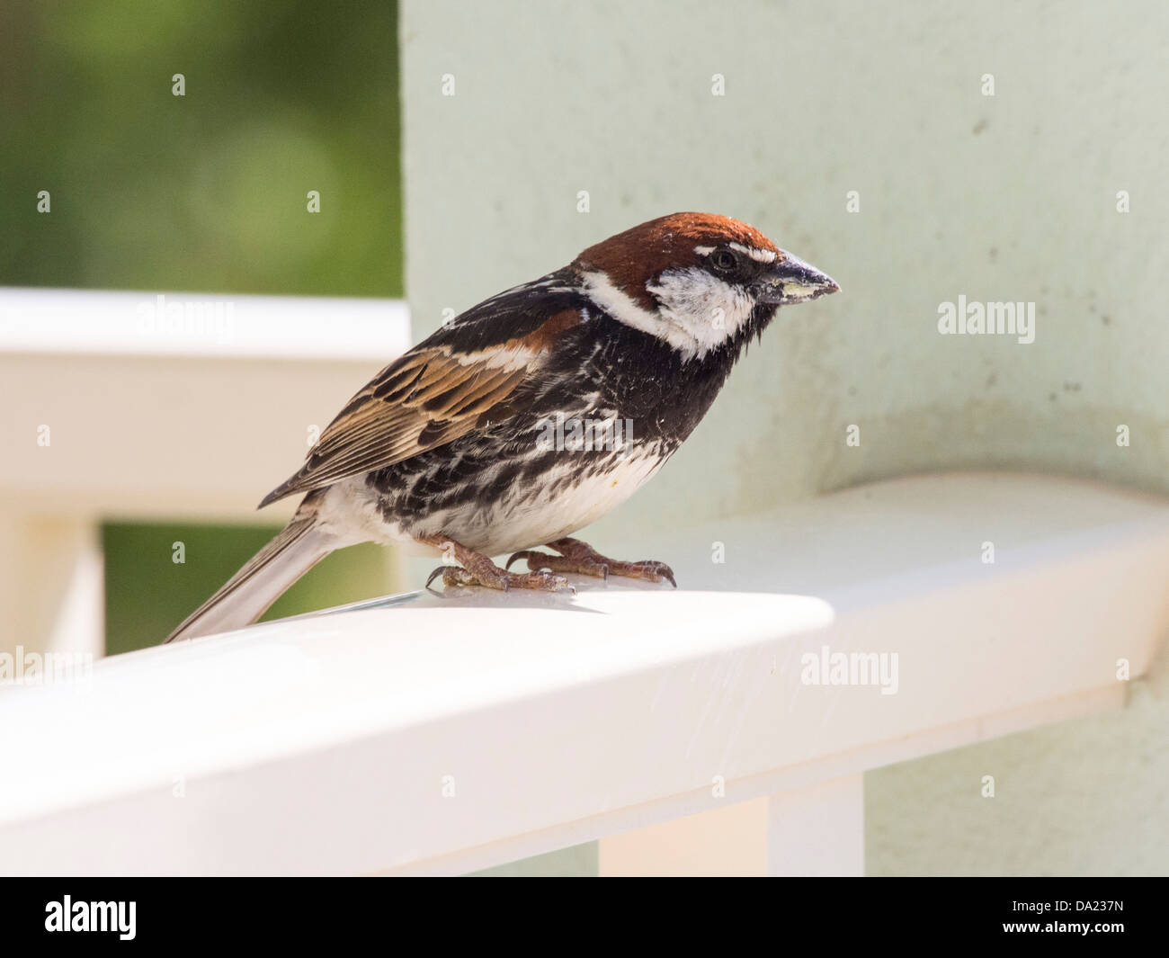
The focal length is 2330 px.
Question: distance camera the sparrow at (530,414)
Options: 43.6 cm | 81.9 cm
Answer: 43.6 cm

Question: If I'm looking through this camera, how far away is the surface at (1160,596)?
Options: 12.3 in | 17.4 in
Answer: 17.4 in

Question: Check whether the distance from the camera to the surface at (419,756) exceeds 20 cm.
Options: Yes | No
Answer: Yes

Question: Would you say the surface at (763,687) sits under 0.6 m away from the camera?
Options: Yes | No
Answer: Yes

